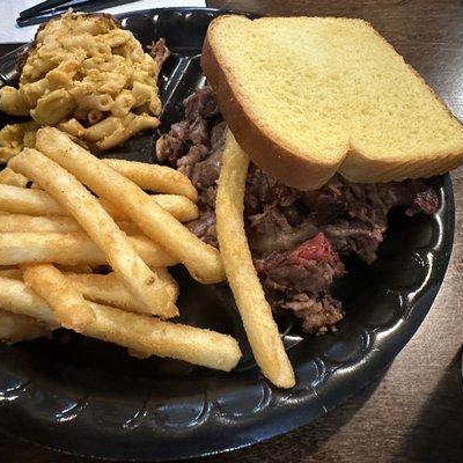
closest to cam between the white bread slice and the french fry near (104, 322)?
The french fry is closest.

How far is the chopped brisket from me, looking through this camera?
Close to 32 cm.

